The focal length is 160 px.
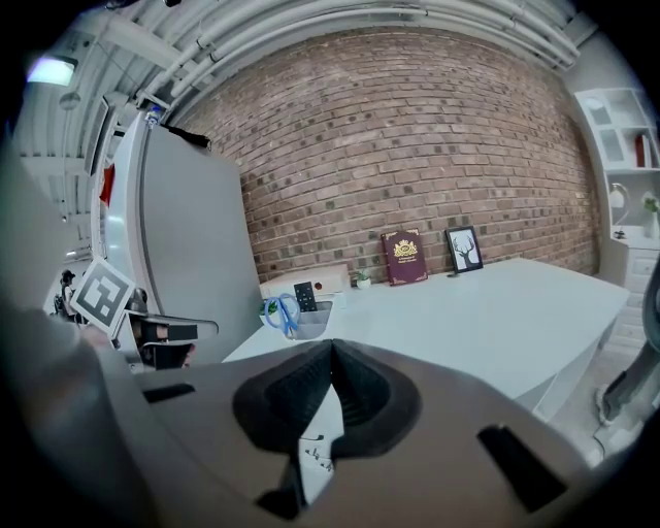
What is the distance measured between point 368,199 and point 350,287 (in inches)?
16.34

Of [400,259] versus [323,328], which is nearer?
[323,328]

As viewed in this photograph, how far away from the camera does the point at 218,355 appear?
0.450 meters

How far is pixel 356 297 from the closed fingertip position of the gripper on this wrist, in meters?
0.520

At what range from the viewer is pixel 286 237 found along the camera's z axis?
2.564 ft

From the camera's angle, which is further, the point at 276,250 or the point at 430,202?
the point at 276,250

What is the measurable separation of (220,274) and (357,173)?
0.740 metres

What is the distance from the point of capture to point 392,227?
0.676m

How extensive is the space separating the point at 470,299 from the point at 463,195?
0.522 meters

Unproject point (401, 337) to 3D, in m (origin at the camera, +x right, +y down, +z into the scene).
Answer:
(0.157, 0.168, 0.322)

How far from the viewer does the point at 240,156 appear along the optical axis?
29.36 inches

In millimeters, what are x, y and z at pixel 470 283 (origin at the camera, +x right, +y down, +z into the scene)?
(519, 70, 475)

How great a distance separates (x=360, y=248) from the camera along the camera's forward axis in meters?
0.721

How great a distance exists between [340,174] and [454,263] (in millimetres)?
662

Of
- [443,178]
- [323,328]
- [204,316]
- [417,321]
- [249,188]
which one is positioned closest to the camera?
[323,328]

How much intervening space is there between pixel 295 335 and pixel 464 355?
1.087 feet

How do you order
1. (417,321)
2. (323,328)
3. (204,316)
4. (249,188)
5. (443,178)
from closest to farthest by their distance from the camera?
(323,328) → (417,321) → (204,316) → (443,178) → (249,188)

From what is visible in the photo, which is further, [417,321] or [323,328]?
[417,321]

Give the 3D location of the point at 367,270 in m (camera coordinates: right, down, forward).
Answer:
(0.163, 0.030, 0.734)

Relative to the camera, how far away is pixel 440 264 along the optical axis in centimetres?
66.0

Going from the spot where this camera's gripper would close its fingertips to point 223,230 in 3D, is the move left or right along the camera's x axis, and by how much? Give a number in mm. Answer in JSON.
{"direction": "left", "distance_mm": 471}

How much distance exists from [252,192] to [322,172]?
0.414 m

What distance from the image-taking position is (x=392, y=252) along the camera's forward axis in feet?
2.065

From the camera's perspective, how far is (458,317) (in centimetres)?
32.6

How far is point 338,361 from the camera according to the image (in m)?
0.094

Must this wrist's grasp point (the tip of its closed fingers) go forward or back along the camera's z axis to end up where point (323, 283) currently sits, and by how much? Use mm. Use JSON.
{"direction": "forward", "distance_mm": 414}

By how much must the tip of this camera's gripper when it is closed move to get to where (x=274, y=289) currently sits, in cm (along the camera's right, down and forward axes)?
(-21.3, 4.0, 45.3)
